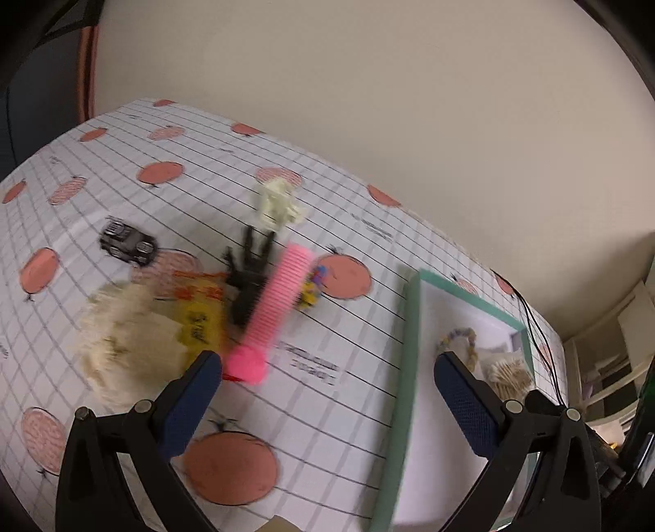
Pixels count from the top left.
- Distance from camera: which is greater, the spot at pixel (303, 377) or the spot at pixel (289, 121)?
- The more distant is the spot at pixel (289, 121).
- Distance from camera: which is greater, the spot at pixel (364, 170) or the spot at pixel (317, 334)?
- The more distant is the spot at pixel (364, 170).
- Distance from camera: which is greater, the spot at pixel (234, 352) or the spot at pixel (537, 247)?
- The more distant is the spot at pixel (537, 247).
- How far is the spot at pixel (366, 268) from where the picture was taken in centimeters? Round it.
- Around 29 cm.
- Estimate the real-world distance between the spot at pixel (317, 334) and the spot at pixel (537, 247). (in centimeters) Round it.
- My estimate is 49 cm.
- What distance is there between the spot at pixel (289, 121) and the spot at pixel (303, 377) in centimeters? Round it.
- Estimated: 47 cm.
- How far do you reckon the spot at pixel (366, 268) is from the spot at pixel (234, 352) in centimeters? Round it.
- About 18 cm, straight-line.
